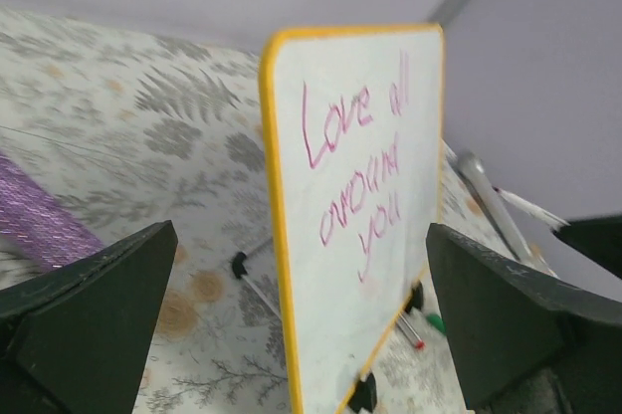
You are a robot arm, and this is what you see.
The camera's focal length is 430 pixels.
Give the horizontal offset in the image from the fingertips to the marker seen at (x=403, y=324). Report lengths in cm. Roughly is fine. right 11 cm
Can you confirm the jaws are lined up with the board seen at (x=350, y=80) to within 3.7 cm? no
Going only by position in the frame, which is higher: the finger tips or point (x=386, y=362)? the finger tips
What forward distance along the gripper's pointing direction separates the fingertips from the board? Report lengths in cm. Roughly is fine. about 15 cm
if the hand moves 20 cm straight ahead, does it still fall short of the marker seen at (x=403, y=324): no
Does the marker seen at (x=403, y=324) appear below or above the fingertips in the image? below
